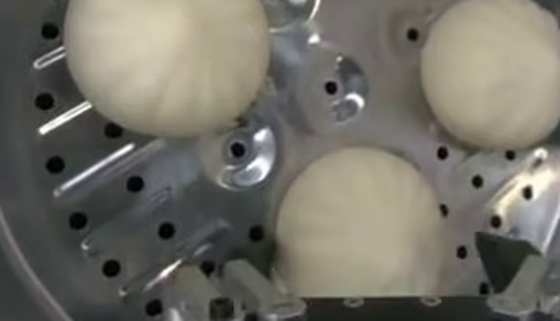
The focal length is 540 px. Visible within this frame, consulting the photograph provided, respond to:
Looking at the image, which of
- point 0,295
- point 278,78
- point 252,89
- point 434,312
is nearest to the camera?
point 434,312

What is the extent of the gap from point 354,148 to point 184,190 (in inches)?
3.14

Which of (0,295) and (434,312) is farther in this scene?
(0,295)

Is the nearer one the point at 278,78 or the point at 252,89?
the point at 252,89

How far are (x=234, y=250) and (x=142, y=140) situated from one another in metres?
0.060

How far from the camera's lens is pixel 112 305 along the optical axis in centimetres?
22.3

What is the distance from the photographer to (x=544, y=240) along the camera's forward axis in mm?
260

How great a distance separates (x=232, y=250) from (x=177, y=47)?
92mm

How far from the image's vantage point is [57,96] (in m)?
0.223

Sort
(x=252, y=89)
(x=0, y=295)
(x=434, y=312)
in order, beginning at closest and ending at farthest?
(x=434, y=312)
(x=0, y=295)
(x=252, y=89)

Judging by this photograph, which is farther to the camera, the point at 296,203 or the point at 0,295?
the point at 296,203

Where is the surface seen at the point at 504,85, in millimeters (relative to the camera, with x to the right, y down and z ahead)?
(97, -33, 220)

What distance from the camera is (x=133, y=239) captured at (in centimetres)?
22.7

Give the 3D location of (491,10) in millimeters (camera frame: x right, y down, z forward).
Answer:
(95, -67, 226)

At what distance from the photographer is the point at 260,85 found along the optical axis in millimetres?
217

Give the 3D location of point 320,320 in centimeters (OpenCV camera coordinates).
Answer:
(1.2, 4.6, 15.9)

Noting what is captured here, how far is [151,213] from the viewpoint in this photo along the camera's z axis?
0.229 metres

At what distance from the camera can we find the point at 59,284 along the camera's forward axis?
21.3 centimetres

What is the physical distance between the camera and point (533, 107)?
0.728ft

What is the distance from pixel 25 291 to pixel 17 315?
0.013 metres

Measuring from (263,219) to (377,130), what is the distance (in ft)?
0.218

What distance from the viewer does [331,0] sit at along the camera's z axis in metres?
0.246

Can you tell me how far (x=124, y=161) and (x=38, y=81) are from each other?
1.75 inches
